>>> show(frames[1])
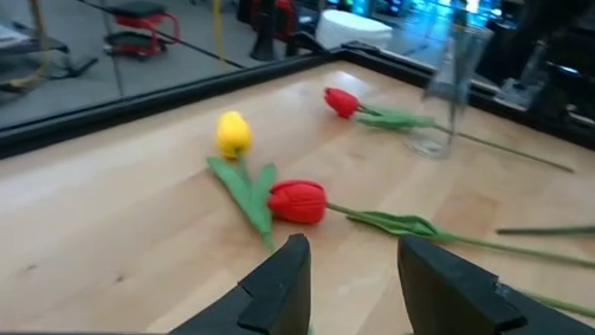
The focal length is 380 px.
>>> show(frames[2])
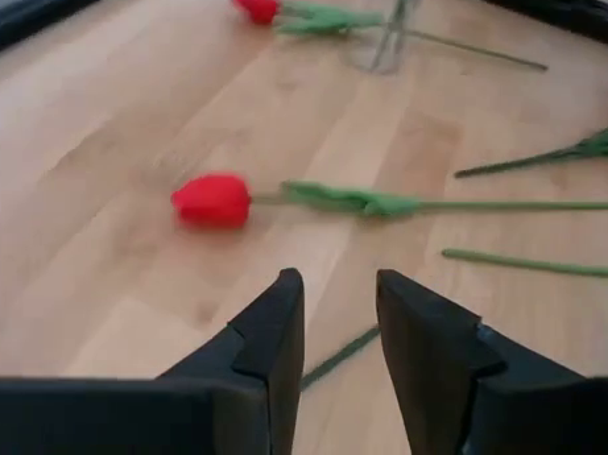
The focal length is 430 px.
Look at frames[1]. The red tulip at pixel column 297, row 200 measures 4.4 cm across.
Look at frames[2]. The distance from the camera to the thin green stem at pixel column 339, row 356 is 22.7 cm.
